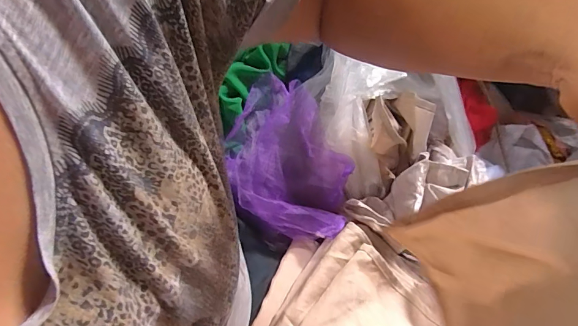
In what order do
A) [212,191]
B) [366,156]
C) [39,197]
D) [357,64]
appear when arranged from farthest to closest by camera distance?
[366,156], [357,64], [212,191], [39,197]

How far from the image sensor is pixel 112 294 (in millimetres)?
212

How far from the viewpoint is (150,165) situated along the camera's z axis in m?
0.226

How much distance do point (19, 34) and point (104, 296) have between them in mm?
139

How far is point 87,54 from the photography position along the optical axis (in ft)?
0.593

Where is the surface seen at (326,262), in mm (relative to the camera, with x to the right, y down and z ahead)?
(44, 118, 449)

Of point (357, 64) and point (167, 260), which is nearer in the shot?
point (167, 260)

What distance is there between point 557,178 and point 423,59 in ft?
0.332

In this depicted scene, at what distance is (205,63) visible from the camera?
263mm

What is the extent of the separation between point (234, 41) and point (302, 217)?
28.1cm

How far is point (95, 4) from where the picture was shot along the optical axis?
178 millimetres

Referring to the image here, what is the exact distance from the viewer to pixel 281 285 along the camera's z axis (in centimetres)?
47.4

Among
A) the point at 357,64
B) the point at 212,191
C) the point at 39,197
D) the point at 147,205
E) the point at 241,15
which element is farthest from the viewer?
the point at 357,64

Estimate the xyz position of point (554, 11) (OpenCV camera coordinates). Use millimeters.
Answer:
(97, -55, 138)

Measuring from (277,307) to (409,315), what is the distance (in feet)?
0.551

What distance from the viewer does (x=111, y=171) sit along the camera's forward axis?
203mm

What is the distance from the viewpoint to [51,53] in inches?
6.65

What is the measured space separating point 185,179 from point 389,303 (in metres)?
0.333

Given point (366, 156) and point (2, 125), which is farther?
point (366, 156)

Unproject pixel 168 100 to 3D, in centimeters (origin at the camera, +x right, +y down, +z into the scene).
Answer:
(-7.2, -3.7, 22.5)

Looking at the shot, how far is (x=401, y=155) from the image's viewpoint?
1.762 feet

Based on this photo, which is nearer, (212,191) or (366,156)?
(212,191)

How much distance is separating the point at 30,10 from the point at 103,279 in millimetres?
138
